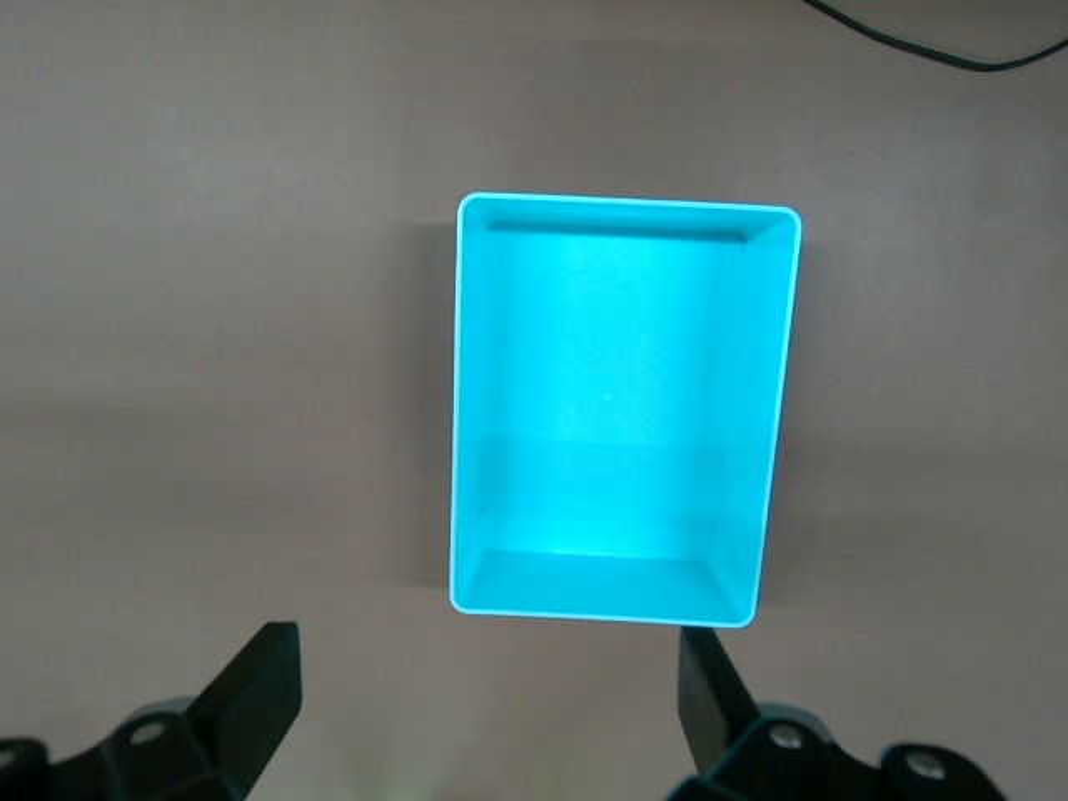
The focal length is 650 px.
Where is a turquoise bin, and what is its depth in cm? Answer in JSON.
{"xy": [628, 204], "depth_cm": 43.4}
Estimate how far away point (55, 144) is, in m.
0.540
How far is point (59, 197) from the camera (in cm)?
54.7
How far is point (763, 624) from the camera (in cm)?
59.3
